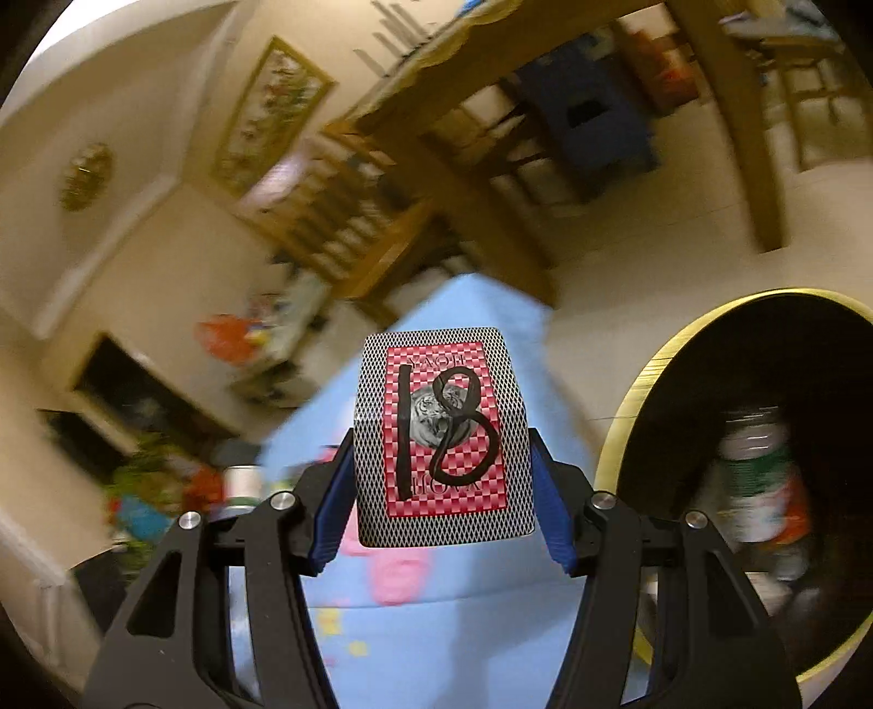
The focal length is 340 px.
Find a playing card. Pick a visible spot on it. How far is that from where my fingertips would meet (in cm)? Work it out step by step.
Where the fingertips would meet: at (443, 444), depth: about 12.9 cm
Playing card: at (441, 422), depth: about 11.5 cm
Ahead = object depth - fingertip depth = 11.5 - 12.9 = -1.4 cm
Right of the fingertips: about -0.1 cm
Down from the fingertips: about -1.2 cm
Distance = sqrt(ahead^2 + right^2 + down^2) = sqrt((-1.4)^2 + (-0.1)^2 + (-1.2)^2) = 1.8 cm
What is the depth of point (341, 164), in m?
1.103
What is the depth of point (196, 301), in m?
2.852
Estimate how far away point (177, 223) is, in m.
2.730
